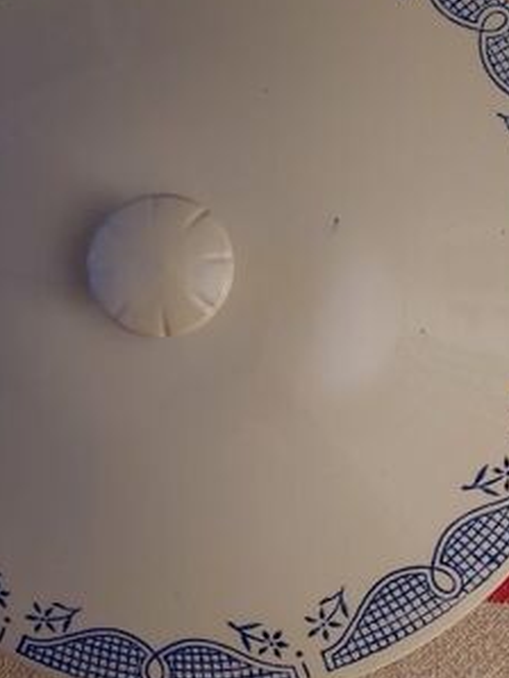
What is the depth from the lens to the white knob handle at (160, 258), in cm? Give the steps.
Edges: (85, 266), (234, 266)
Physical size across the view ≈ 3.5 cm
Apparent size = 234 - 85 = 149 px
Focal length ≈ 1050 px
Distance = focal length · physical size / apparent size = 1050 · 3.5 / 149 = 24.7 cm
